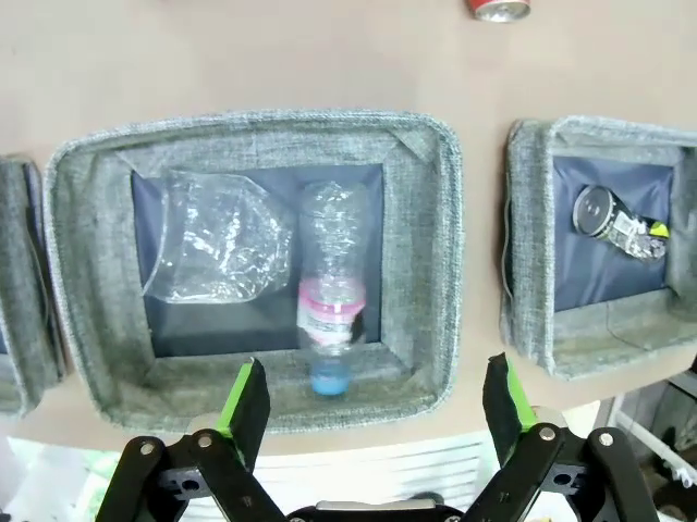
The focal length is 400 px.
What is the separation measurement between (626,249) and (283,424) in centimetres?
35.0

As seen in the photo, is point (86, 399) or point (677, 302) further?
point (677, 302)

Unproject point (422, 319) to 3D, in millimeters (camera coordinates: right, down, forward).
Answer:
(57, 43, 317)

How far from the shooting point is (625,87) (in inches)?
13.04

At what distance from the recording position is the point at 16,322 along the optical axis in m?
0.233

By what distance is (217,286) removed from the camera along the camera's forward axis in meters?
0.311

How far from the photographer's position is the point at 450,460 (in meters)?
0.577

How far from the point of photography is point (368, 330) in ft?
1.123

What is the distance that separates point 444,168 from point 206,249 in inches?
7.66

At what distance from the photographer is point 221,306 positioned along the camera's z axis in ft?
1.049

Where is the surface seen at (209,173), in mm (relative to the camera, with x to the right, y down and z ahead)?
(-113, -74, 292)

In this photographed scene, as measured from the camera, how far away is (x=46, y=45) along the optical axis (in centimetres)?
24.4

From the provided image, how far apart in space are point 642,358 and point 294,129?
1.221 ft

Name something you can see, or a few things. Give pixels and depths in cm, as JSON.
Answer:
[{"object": "bottle", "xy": [330, 282], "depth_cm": 28.0}, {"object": "cup", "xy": [218, 238], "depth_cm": 30.5}]

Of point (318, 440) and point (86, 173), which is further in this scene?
point (318, 440)

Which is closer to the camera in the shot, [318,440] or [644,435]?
[318,440]

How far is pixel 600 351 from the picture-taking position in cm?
32.5

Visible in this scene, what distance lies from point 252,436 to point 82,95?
32.7 centimetres
